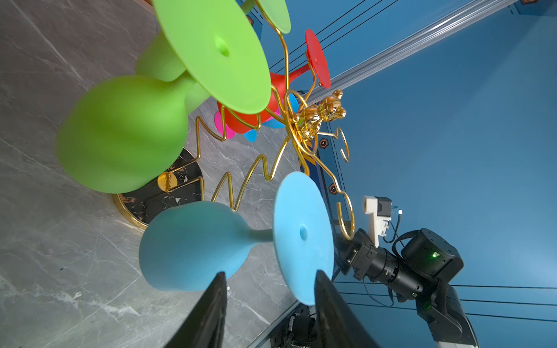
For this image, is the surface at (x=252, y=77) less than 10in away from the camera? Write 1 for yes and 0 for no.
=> 1
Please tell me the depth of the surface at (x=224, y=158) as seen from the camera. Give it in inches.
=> 20.0in.
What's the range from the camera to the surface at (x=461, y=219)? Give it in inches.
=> 23.6in.
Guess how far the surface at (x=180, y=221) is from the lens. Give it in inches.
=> 6.9in.
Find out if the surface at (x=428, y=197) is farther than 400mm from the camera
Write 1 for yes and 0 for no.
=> 1
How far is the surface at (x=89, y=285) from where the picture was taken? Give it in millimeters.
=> 257mm.
